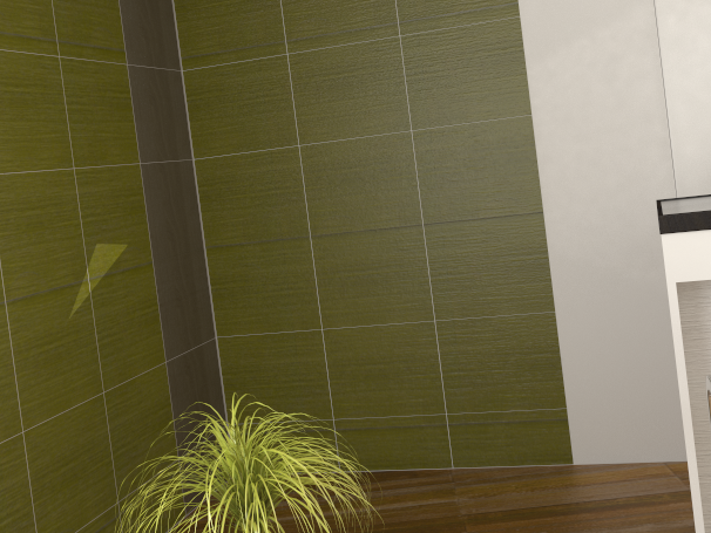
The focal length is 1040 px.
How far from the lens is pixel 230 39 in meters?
4.67

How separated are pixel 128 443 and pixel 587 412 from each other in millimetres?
1900

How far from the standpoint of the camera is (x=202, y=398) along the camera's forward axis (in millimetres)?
4684

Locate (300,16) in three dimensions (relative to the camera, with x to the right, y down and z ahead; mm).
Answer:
(-243, -1114, 4571)

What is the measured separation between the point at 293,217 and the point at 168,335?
2.57ft

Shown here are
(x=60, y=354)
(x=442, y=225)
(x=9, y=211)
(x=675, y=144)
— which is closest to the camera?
(x=9, y=211)

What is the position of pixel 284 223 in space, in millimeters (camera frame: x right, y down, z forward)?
(-323, -198, 4719)

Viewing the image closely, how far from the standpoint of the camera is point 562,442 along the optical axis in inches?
177

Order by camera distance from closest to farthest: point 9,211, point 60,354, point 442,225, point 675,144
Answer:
point 9,211 → point 60,354 → point 675,144 → point 442,225

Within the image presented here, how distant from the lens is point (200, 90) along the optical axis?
15.6 ft

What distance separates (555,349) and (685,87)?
1.21 meters

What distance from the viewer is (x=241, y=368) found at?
487cm

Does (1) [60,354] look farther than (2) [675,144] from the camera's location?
No

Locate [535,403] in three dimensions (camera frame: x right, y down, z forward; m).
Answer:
(0.77, 0.58, 4.52)

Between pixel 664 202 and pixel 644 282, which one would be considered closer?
pixel 664 202

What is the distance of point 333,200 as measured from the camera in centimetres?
464

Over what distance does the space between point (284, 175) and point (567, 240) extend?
1.28m

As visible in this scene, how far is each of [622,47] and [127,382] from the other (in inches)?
94.3

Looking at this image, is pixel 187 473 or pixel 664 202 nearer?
pixel 664 202

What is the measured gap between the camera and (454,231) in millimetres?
4512

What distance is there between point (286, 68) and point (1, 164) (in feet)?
5.30

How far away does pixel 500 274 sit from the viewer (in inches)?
177

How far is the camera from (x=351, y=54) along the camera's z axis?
178 inches
